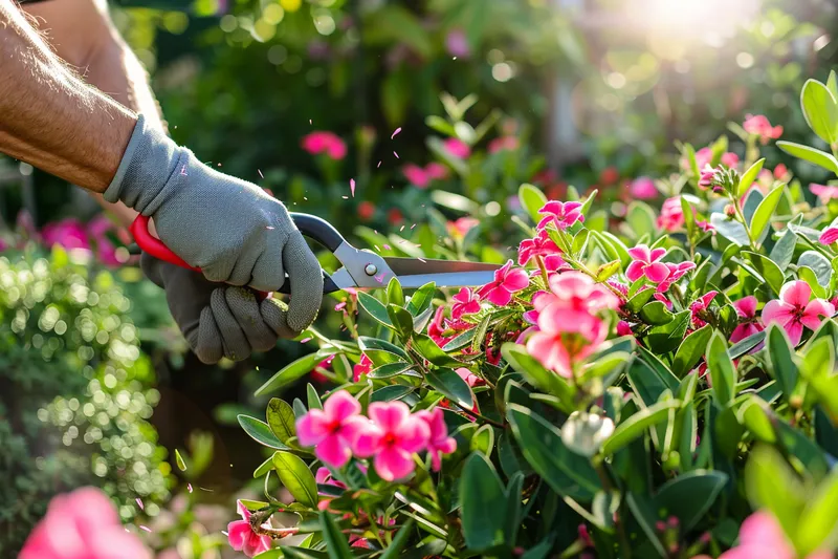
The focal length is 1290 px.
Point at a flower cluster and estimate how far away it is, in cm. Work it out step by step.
Pixel: (374, 434)
Edge pixels: (296, 426), (456, 443)
Apparent size = sqrt((456 - 296)^2 + (443 - 426)^2) = 161 px
Actual size: about 9.2 cm
Distance = focal length * actual size / apparent size = 1290 * 9.2 / 161 = 73.7 cm
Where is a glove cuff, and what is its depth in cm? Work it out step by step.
Pixel: (146, 169)
Edge pixels: (129, 207), (163, 133)
Apparent size = sqrt((163 - 129)^2 + (207 - 133)^2) = 81 px
Actual size: about 6.2 cm
Distance = focal length * actual size / apparent size = 1290 * 6.2 / 81 = 98.7 cm
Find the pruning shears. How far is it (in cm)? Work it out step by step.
Pixel: (350, 260)
Edge pixels: (133, 235), (491, 279)
Apparent size = sqrt((491 - 133)^2 + (279 - 235)^2) = 361 px
Actual size: about 28.8 cm
Distance = focal length * actual size / apparent size = 1290 * 28.8 / 361 = 102.9 cm
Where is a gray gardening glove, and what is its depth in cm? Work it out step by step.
Pixel: (218, 220)
Edge pixels: (126, 153), (321, 298)
Apparent size = sqrt((321 - 126)^2 + (298 - 153)^2) = 243 px
Actual size: about 18.4 cm
Distance = focal length * actual size / apparent size = 1290 * 18.4 / 243 = 97.7 cm
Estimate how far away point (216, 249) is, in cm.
97.0
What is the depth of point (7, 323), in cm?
140.0
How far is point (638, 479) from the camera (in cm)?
71.8
